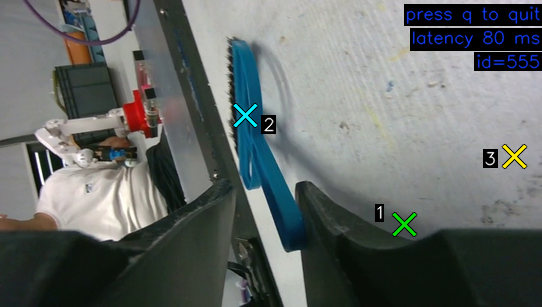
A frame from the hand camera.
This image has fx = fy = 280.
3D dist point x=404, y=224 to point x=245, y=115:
0.12 meters
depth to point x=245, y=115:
0.19 meters
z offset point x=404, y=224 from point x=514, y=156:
0.04 meters
